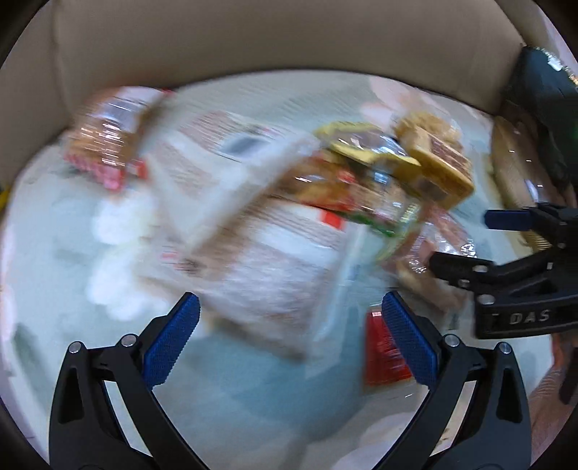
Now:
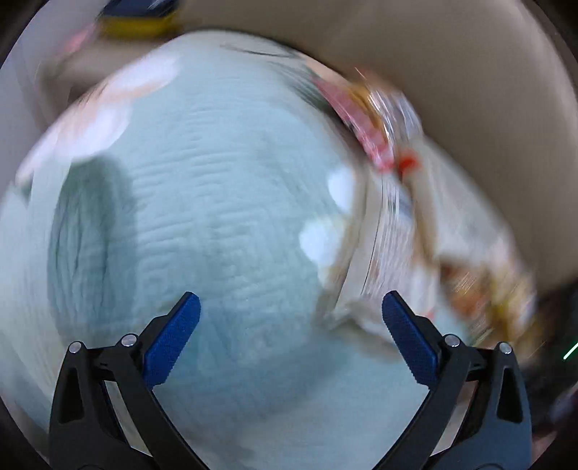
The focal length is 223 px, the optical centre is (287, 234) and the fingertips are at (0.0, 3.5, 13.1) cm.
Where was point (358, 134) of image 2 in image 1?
[90, 173]
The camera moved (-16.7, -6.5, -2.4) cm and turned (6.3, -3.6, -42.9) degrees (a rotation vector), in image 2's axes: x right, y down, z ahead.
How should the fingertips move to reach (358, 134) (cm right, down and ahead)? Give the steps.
Match in image 1: (90, 173)
Lens distortion: too large to triangulate
Estimated depth ≈ 18.9 cm
Right of the camera ≈ 6.7 cm
Down from the camera ≈ -9.5 cm
From the fingertips = (right, down, depth) - fingertips = (6.7, -9.5, 18.9) - (0.0, 3.5, 13.1) = (6.7, -13.0, 5.8) cm
Between the fingers? no
